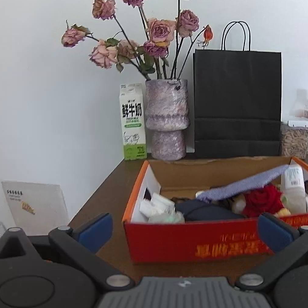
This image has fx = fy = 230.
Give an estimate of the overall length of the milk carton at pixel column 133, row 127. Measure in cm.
I'd guess 23.8 cm.
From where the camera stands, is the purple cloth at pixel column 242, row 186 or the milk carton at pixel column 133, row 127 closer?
The purple cloth is in front.
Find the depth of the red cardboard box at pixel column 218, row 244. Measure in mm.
Its depth is about 273 mm.
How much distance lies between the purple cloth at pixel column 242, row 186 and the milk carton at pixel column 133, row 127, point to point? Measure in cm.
45.0 cm or so.
